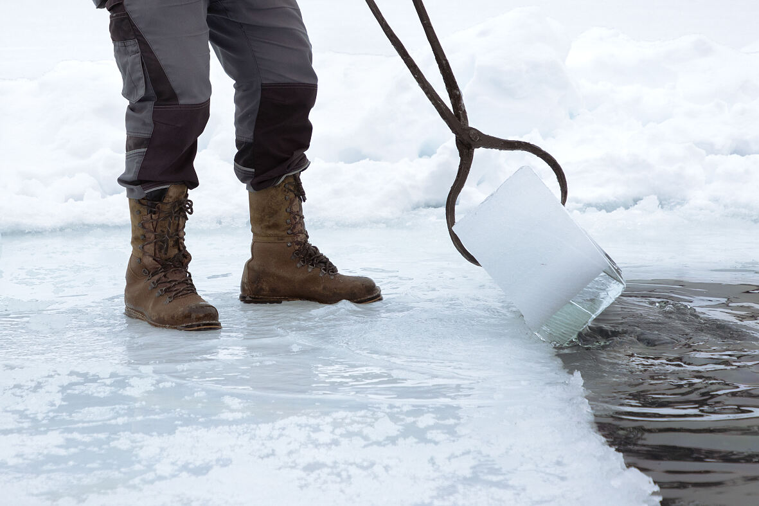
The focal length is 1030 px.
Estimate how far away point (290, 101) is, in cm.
224.6
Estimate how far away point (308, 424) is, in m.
1.589
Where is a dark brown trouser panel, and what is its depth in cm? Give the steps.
Position in the image: (277, 134)
Endpoints: (252, 189), (300, 84)
Span in the image = √((300 - 252)² + (189 - 84)²) = 115 px
Real span ≈ 25.2 cm
Depth = focal length × real span / span in the image = 1030 × 25.2 / 115 = 225.7 cm
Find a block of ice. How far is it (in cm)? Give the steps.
Position in the image: (540, 256)
Endpoints: (490, 196), (592, 319)
Span in the image = √((592 - 490)² + (319 - 196)²) = 160 px
Real span ≈ 29.3 cm
Depth = focal length × real span / span in the image = 1030 × 29.3 / 160 = 188.6 cm
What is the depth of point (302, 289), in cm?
232.2
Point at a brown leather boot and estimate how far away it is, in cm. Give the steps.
Position in the image: (164, 267)
Endpoints: (154, 201), (174, 327)
Span in the image = √((174 - 154)² + (327 - 201)²) = 128 px
Real span ≈ 26.8 cm
Depth = focal length × real span / span in the image = 1030 × 26.8 / 128 = 215.7 cm
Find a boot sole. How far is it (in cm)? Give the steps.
Position in the image: (287, 299)
Endpoints: (240, 299), (381, 299)
Span in the image = 381 - 240 = 141 px
Real span ≈ 32.1 cm
Depth = focal length × real span / span in the image = 1030 × 32.1 / 141 = 234.5 cm
